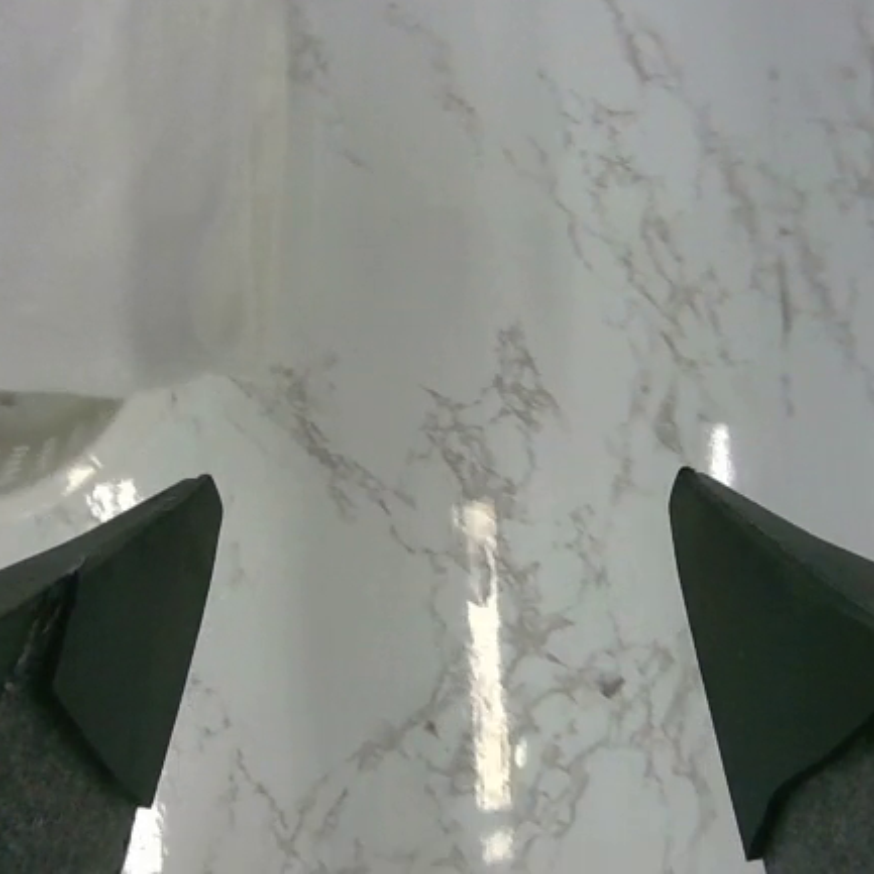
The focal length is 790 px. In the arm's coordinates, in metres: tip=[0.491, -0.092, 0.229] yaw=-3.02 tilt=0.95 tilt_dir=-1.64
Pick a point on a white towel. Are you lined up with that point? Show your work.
White towel: at (41, 87)
Where the gripper would land if lowered vertically: (323, 455)
Gap right in the image ≈ -0.093 m
Gap up in the image ≈ 0.110 m
Image right, in the arm's axes = (cos(yaw), sin(yaw)) = (cos(-3.02), sin(-3.02)) = (-0.993, -0.121)
Image up, in the arm's axes = (-sin(yaw), cos(yaw)) = (0.121, -0.993)
Move = gap right × image right + gap up × image up = -0.093 × (-0.993, -0.121) + 0.110 × (0.121, -0.993) = (0.106, -0.098) m
Goal = tip + move = (0.491, -0.092) + (0.106, -0.098) = (0.597, -0.190) m
Distance to move = √(0.106² + (-0.098)²) = 0.144 m
Lined up (within 0.02 m)? 0.144 ≥ 0.02, so no
